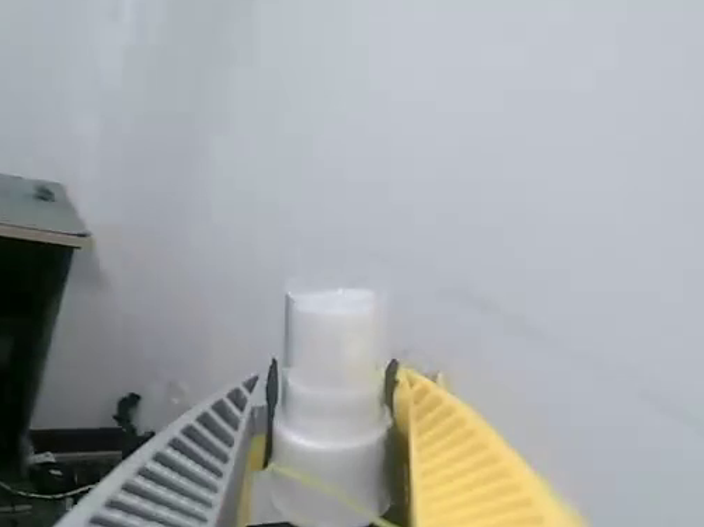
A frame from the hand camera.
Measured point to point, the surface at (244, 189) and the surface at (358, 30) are 28.5 cm apart.
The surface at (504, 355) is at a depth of 59.7 cm.
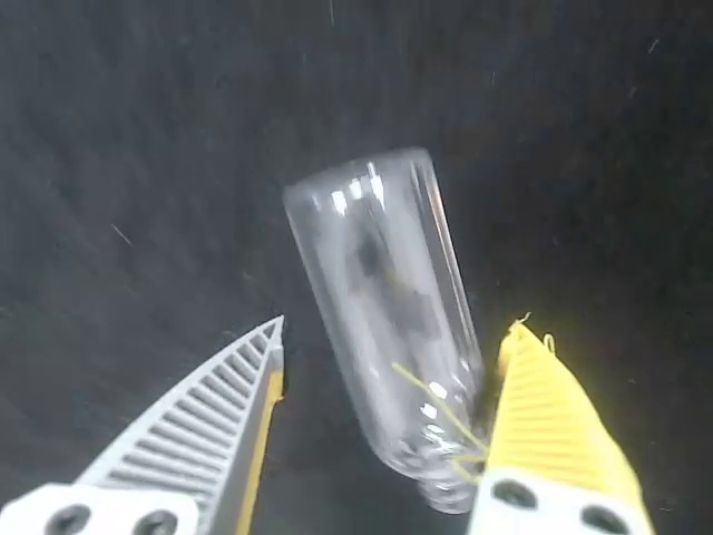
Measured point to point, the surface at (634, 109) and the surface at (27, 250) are 20.1 cm apart.
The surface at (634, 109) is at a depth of 15.0 cm.
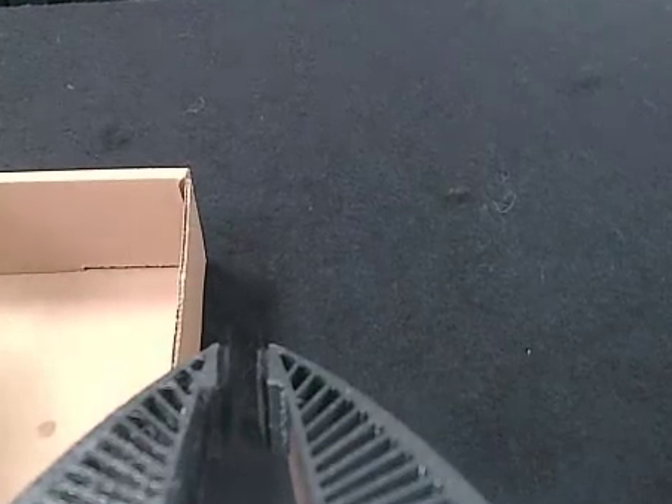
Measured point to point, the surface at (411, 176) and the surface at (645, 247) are 10.0 cm apart.
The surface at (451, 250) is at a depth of 28.5 cm.
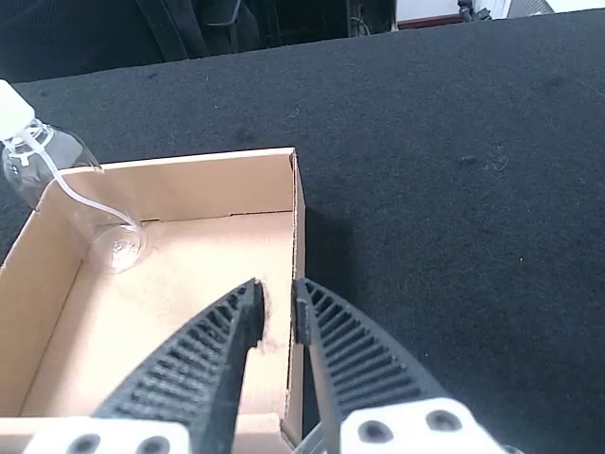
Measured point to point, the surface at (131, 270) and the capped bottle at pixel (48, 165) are 9.8 cm apart.
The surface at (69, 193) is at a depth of 23.9 cm.
